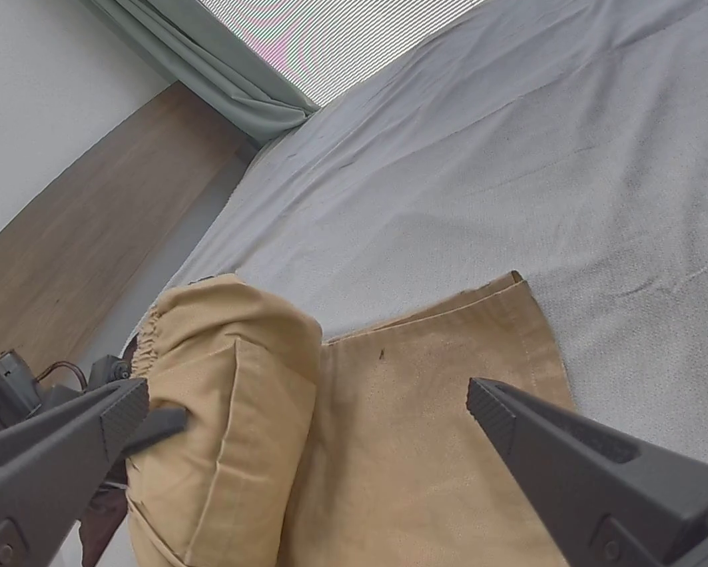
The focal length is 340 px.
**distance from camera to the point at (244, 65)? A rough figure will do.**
Around 107 cm

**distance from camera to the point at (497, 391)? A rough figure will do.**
Around 9 cm

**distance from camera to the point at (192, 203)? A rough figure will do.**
Around 112 cm

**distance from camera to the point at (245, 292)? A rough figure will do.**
Around 20 cm

